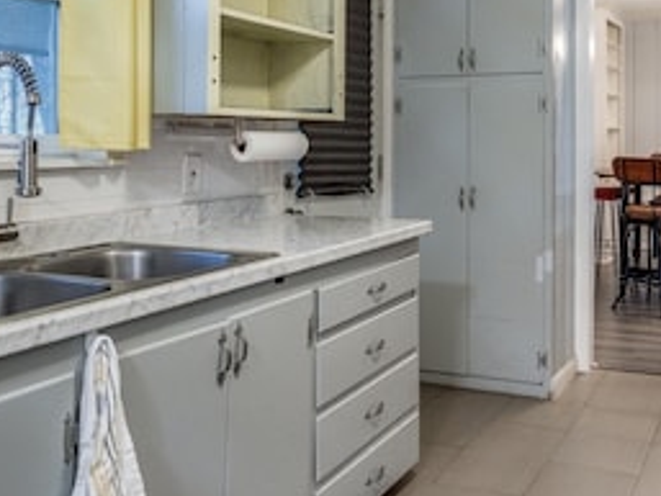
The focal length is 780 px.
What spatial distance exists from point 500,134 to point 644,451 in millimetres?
1525

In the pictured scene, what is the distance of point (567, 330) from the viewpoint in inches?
154

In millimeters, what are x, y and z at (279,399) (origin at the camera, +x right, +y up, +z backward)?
(-111, -363, -2027)

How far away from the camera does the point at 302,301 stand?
2085mm

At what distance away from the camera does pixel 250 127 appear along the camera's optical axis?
288 cm

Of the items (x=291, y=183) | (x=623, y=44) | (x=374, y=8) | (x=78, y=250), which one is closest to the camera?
(x=78, y=250)

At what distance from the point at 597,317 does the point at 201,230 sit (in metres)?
3.44

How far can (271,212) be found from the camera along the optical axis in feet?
9.90

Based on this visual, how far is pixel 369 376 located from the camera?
8.02 ft

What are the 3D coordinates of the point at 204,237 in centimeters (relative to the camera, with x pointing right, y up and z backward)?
(-35, 4, -240)

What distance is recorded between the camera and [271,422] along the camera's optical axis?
201 centimetres

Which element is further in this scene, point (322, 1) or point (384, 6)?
point (384, 6)

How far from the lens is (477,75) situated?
362cm

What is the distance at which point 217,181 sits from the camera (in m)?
2.74

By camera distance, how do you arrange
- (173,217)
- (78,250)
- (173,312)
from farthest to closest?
(173,217) > (78,250) > (173,312)

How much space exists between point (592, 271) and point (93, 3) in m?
2.93

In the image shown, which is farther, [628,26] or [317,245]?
[628,26]

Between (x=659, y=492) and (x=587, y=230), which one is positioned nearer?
(x=659, y=492)

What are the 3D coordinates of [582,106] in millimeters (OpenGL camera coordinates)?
(1298, 726, -3781)

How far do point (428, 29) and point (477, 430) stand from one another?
1.89 meters

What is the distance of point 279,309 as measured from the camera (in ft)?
6.56

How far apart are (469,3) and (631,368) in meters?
2.10

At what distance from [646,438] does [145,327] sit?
2.30 metres
